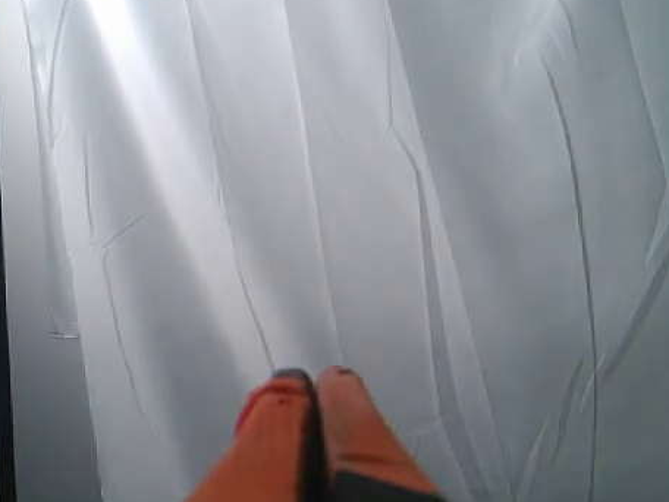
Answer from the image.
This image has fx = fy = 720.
[INFO] the spot at 625,106 distance to camera: 83.3 cm.
[INFO] est. distance the spot at 439,135 to the spot at 239,317: 32.1 cm.
[INFO] camera range to the spot at 505,126: 84.1 cm.
[INFO] camera depth of the spot at 486,247: 84.7 cm.
[INFO] the spot at 373,21 depth estimate: 84.8 cm.
[INFO] depth reading for the spot at 439,135: 84.6 cm.
[INFO] Euclidean the spot at 625,106–the spot at 427,191: 24.1 cm.
